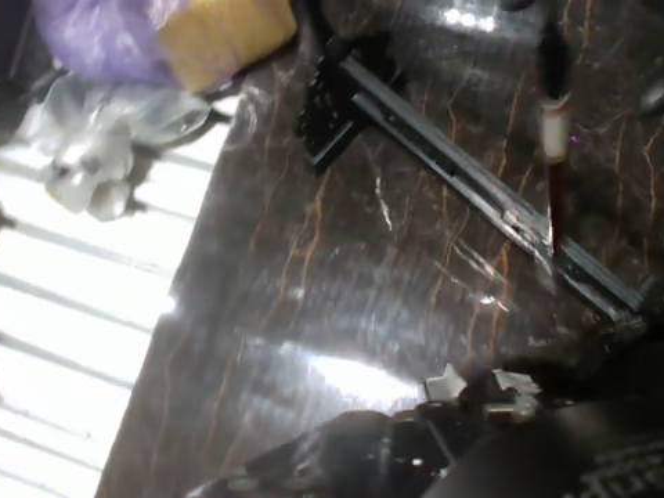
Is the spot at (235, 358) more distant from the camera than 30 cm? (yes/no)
Yes
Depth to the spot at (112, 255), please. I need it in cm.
Approx. 50.9 cm
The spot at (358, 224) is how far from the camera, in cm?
Approx. 47.7 cm
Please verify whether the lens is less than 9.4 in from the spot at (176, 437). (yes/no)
No
